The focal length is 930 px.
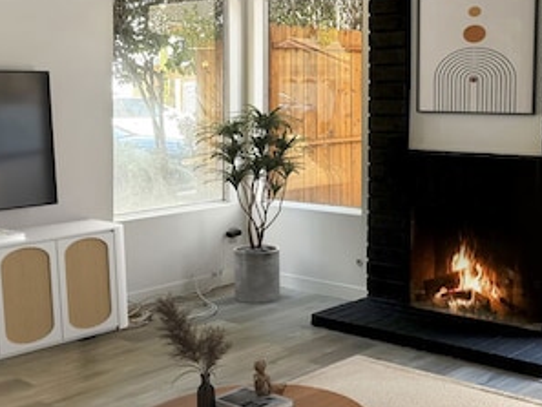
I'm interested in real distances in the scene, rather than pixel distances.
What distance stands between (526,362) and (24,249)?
267 cm

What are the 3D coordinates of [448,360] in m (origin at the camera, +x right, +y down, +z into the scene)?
(0.93, 0.82, 4.77)

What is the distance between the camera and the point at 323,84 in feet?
20.5

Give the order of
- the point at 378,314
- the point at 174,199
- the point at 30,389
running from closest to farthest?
1. the point at 30,389
2. the point at 378,314
3. the point at 174,199

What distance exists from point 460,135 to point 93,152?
2.22 meters

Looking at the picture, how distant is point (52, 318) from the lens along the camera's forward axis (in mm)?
5197

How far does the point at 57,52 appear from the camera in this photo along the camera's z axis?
5.60 metres

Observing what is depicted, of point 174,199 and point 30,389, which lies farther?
point 174,199

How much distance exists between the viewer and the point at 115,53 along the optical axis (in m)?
6.00

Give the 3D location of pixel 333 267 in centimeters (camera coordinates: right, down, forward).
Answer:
(42, 44, 630)

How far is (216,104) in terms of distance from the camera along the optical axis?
6634mm

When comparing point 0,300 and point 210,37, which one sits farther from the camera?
point 210,37

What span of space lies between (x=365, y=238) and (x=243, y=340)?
3.96ft

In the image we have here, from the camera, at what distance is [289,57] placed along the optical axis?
6514mm

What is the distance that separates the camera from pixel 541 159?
4872 mm

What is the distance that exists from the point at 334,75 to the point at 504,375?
8.23 ft

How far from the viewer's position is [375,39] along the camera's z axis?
5741 mm

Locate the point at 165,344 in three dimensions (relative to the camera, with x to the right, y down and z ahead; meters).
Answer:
(-0.58, 0.79, 5.26)

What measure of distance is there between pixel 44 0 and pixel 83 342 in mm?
1955

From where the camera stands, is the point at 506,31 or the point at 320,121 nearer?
the point at 506,31

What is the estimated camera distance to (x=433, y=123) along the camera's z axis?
18.0 ft

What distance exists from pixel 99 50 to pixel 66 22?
0.26 m

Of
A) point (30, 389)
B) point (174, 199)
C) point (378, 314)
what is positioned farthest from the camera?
point (174, 199)
